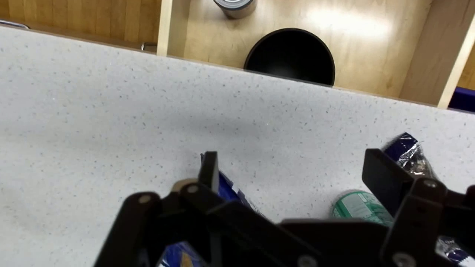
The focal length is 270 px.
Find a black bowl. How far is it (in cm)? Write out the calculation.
Location: (289, 55)
Edge pixels: (254, 46), (333, 60)
Size in pixels = sqrt((333 - 254)^2 + (60 - 46)^2) = 80 px
Actual size: about 10.5 cm
Depth = focal length * actual size / size in pixels = 270 * 10.5 / 80 = 35.4 cm
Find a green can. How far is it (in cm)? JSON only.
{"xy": [357, 204], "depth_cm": 28.9}
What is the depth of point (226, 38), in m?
0.404
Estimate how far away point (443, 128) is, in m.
0.289
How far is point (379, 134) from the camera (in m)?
0.291
